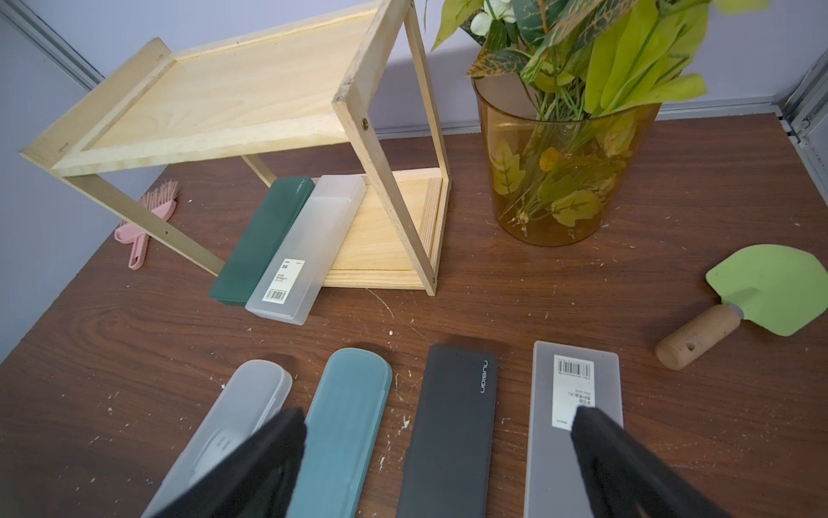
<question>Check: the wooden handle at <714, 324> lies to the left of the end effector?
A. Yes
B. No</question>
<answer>B. No</answer>
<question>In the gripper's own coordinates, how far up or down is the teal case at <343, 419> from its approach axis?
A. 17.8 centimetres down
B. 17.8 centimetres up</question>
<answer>A. 17.8 centimetres down</answer>
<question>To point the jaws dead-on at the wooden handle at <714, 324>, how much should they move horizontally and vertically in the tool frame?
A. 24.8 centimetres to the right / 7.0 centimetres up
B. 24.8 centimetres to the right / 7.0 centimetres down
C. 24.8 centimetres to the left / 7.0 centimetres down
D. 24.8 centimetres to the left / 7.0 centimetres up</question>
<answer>B. 24.8 centimetres to the right / 7.0 centimetres down</answer>
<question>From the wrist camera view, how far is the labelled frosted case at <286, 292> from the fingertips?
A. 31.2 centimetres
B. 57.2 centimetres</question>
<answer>A. 31.2 centimetres</answer>
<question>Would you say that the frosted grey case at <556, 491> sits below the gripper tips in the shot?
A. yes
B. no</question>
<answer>A. yes</answer>
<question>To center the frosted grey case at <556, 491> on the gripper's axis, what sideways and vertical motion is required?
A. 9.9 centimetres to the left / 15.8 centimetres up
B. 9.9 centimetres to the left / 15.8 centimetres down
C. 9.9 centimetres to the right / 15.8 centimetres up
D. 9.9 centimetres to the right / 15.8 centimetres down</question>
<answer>D. 9.9 centimetres to the right / 15.8 centimetres down</answer>
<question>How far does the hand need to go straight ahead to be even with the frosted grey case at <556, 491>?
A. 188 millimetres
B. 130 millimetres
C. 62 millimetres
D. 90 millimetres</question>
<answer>C. 62 millimetres</answer>
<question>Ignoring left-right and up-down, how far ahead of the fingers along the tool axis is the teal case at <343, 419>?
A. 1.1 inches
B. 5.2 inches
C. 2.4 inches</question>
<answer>B. 5.2 inches</answer>
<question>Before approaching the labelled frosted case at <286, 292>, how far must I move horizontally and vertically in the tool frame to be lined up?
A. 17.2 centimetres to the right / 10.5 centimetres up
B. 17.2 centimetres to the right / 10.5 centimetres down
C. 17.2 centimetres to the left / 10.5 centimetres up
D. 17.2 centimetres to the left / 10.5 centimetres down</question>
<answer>D. 17.2 centimetres to the left / 10.5 centimetres down</answer>
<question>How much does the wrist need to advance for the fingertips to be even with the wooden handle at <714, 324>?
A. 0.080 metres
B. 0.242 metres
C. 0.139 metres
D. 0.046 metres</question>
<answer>C. 0.139 metres</answer>
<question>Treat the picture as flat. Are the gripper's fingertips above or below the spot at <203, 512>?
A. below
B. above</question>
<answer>B. above</answer>
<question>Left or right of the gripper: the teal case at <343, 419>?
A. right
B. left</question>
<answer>B. left</answer>
